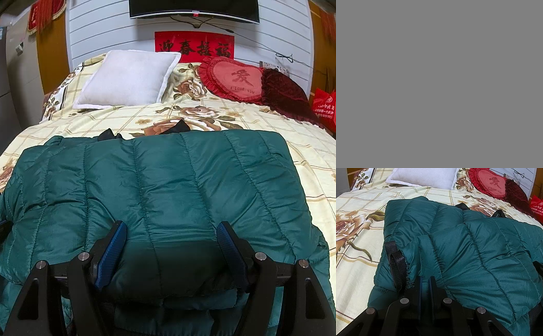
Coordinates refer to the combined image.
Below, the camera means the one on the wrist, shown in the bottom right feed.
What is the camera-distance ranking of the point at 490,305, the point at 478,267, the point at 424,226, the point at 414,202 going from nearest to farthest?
the point at 490,305 < the point at 478,267 < the point at 424,226 < the point at 414,202

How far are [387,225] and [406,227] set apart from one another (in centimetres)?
3.5

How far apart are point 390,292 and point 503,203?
2.608ft

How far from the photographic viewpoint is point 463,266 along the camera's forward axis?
122 millimetres

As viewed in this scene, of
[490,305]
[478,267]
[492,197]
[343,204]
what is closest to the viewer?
[490,305]

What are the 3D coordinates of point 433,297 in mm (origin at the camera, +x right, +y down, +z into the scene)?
(-4, 36, 81)

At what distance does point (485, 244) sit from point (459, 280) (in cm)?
5.6

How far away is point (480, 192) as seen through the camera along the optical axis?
0.790 metres

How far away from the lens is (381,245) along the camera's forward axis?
0.577 ft

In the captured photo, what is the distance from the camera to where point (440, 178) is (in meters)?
0.522

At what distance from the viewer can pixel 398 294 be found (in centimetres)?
10.3

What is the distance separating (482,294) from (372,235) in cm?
21.6

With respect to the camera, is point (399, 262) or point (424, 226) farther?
point (424, 226)

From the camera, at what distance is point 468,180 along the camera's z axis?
76.2 cm

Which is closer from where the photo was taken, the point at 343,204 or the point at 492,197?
the point at 343,204

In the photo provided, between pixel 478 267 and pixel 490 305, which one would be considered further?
pixel 478 267

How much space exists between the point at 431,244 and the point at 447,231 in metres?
0.027

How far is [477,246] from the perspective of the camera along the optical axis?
0.424 ft

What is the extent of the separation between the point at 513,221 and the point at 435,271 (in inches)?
6.29

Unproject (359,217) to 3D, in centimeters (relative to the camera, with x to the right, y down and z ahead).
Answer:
(-21.5, -9.7, 23.4)

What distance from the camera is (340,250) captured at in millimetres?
149

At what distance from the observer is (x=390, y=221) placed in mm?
155

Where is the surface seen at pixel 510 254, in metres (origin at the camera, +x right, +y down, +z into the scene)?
(0.098, 0.002, 0.128)
